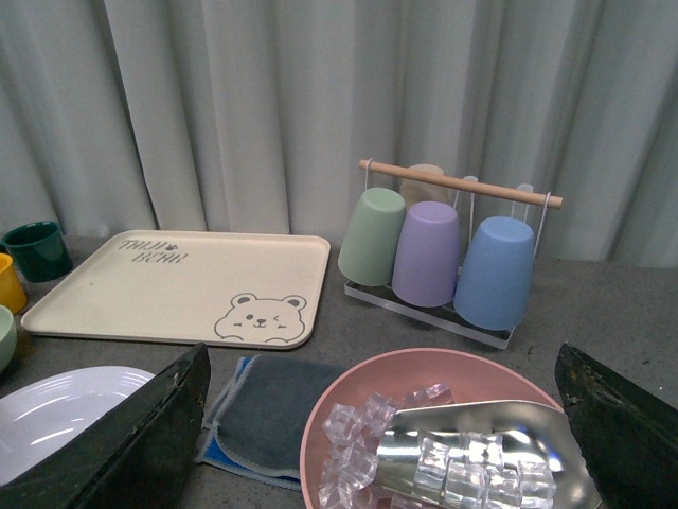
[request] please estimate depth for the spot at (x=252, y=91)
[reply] 58.6 centimeters
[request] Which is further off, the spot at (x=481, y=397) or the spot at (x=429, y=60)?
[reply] the spot at (x=429, y=60)
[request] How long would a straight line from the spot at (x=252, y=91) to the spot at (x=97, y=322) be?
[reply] 37.5 centimeters
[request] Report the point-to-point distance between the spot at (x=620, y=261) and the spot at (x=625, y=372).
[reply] 29.9 centimeters
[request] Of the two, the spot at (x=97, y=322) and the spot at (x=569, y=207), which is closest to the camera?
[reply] the spot at (x=97, y=322)
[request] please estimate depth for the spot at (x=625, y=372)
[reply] 47.4 centimeters
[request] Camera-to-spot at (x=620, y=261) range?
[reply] 70.2 centimeters
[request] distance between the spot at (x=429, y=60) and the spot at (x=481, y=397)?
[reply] 44.6 centimeters
